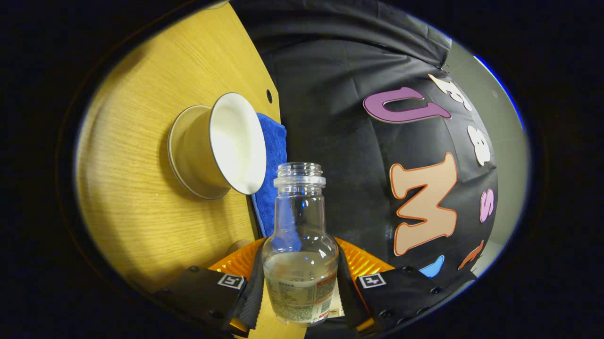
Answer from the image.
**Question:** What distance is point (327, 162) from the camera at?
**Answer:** Around 49.6 centimeters.

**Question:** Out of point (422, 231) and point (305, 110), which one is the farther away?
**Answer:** Point (305, 110).

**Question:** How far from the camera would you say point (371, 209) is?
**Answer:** Around 42.7 centimeters.

